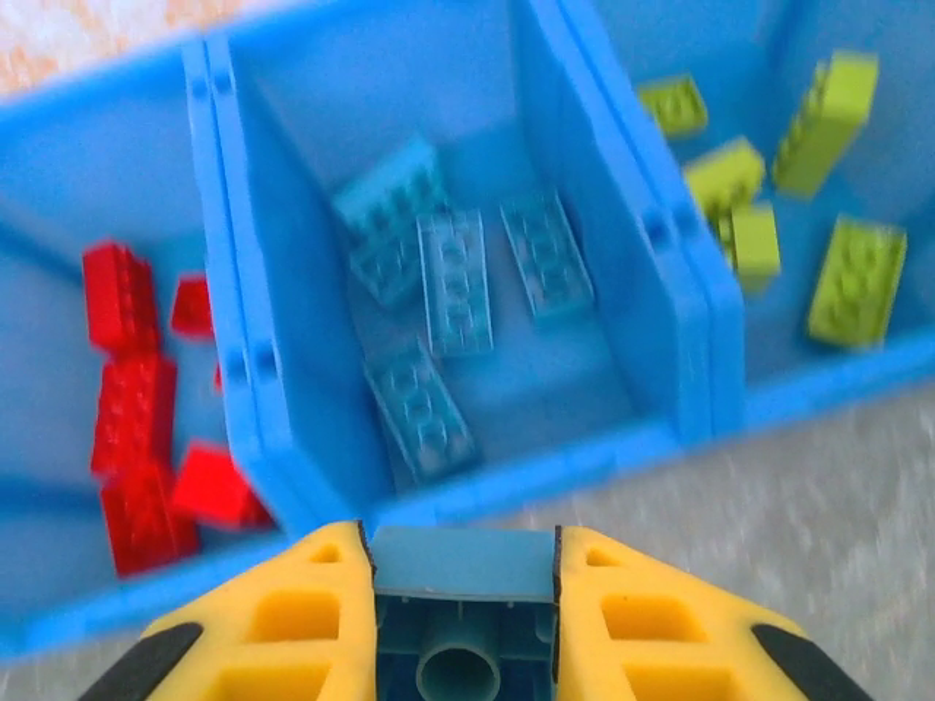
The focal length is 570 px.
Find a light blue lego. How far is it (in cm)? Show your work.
Position in the image: (449, 237)
Endpoints: (449, 215), (462, 354)
Span in pixels = sqrt((462 - 449)^2 + (354 - 215)^2) = 140 px
Real span: about 7.0 cm
Depth = focal length * real span / span in pixels = 570 * 7.0 / 140 = 28.5 cm
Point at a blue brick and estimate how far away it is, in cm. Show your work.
Position in the image: (550, 263)
Endpoints: (518, 264), (576, 246)
Span in pixels = sqrt((576 - 518)^2 + (264 - 246)^2) = 61 px
Real span: about 3.1 cm
Depth = focal length * real span / span in pixels = 570 * 3.1 / 61 = 29.0 cm
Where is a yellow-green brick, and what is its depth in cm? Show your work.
Position in the image: (833, 116)
Endpoints: (799, 110), (856, 137)
Span in pixels = sqrt((856 - 799)^2 + (137 - 110)^2) = 63 px
Real span: about 2.8 cm
Depth = focal length * real span / span in pixels = 570 * 2.8 / 63 = 25.3 cm
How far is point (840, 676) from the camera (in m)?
0.05
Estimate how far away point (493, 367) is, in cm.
30.1
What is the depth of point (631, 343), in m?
0.25
